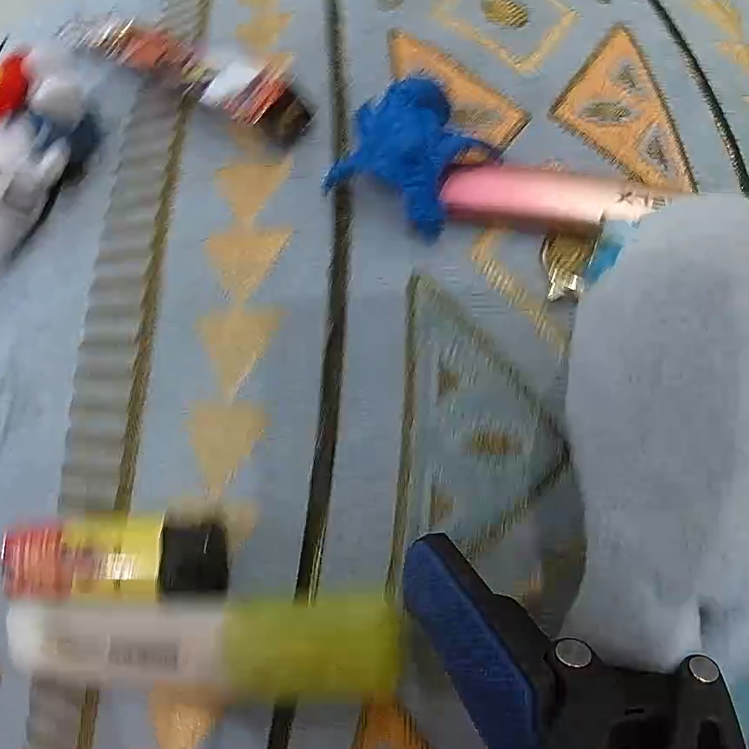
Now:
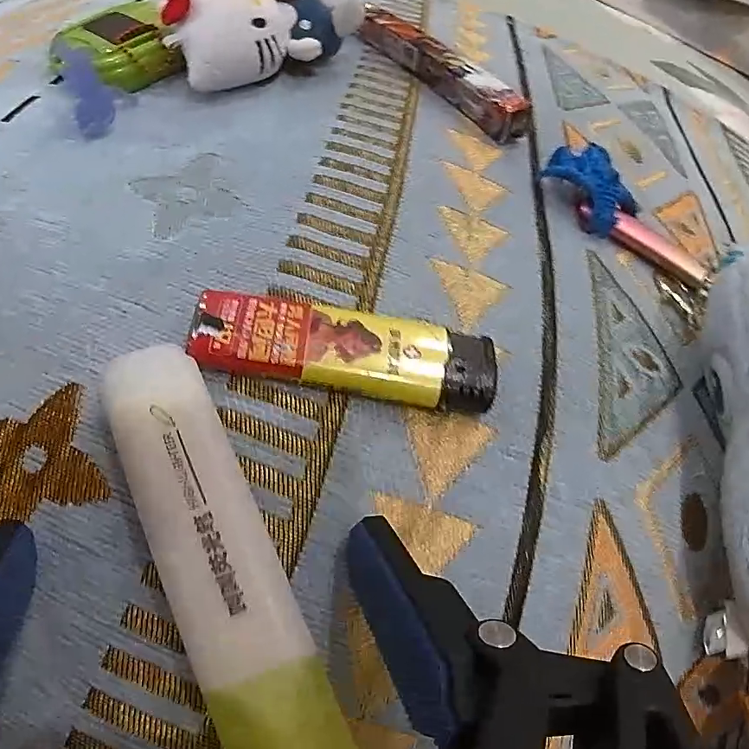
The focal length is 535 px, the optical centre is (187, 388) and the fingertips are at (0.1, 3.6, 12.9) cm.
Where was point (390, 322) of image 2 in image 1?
[125, 527]
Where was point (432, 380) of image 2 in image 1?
[148, 596]
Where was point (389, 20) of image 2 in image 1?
[137, 42]
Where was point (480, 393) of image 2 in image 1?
[204, 596]
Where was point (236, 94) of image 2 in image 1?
[22, 252]
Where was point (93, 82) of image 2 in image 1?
out of view
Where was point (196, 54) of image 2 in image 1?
out of view
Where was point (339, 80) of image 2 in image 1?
[106, 168]
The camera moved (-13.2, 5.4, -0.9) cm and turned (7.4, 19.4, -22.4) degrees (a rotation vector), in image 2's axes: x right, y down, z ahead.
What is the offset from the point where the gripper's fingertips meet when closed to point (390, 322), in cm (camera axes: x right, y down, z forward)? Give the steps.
Match in image 1: (125, 527)
Lens distortion: small
Corrected for the turn = (125, 527) rotated by (-7.4, -19.4, 22.4) degrees = (-152, 546)
Parallax in x = -152 − 390 = -542 px
Pixels from centre = -152 − 187 = -339 px
Depth = (focal length × move right − pixels from centre × move ahead) ÷ parallax = (535 × (-13.2) − (-339) × (-0.9)) ÷ (-542) = (-7062 − 305.1) ÷ (-542) = -7367.1 ÷ (-542) = 13.6 cm
Right of the camera ≈ 5.5 cm
Down from the camera ≈ -1.8 cm
Offset = (right, down, depth) − fingertips = (5.5, -1.8, 13.6) − (0.1, 3.6, 12.9) = (5.4, -5.4, 0.7) cm
Between the fingers? no
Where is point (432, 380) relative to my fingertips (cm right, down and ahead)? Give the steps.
Match in image 1: (148, 596)
Lens distortion: large, but it mostly cancels out here
Corrected for the turn = (148, 596) rotated by (-7.4, -19.4, 22.4) degrees = (-161, 634)
Parallax in x = -161 − 432 = -593 px
Pixels from centre = -161 − 187 = -348 px
Depth = (focal length × move right − pixels from centre × move ahead) ÷ parallax = (535 × (-13.2) − (-348) × (-0.9)) ÷ (-593) = (-7062 − 313.2) ÷ (-593) = -7375.2 ÷ (-593) = 12.4 cm
Right of the camera ≈ 6.1 cm
Down from the camera ≈ -0.2 cm
Offset = (right, down, depth) − fingertips = (6.1, -0.2, 12.4) − (0.1, 3.6, 12.9) = (6.0, -3.8, -0.5) cm
Between the fingers? no
